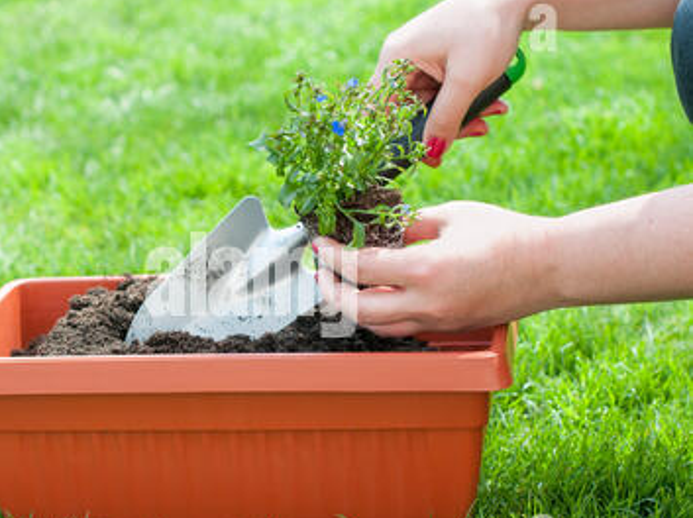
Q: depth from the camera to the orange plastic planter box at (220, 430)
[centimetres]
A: 101.5 centimetres.
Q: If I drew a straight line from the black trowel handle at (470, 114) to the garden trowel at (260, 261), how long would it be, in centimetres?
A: 18.2 centimetres.
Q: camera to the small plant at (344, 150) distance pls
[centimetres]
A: 102.8 centimetres.
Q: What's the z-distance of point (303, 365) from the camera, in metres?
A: 0.991 metres.
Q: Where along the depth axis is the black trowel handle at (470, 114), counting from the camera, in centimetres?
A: 111.3 centimetres.
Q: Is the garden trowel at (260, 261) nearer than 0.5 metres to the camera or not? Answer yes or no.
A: No.
